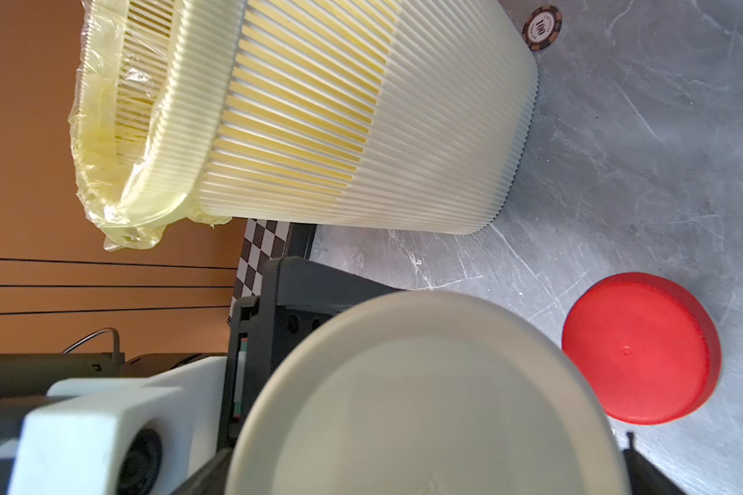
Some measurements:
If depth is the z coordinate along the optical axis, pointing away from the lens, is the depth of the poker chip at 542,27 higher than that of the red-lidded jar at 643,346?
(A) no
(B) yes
(B) yes

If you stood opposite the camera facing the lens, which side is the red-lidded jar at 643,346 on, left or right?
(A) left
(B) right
(A) left

